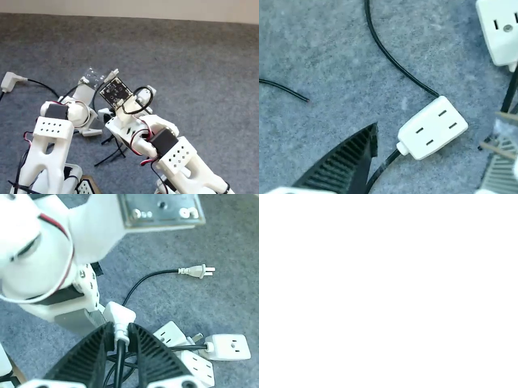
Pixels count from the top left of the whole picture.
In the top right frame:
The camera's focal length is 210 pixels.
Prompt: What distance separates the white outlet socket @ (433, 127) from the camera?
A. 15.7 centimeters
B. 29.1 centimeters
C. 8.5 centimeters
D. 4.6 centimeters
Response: A

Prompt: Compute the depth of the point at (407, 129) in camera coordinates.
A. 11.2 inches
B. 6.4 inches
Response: B

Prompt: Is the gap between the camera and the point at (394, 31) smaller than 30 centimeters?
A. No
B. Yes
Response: B

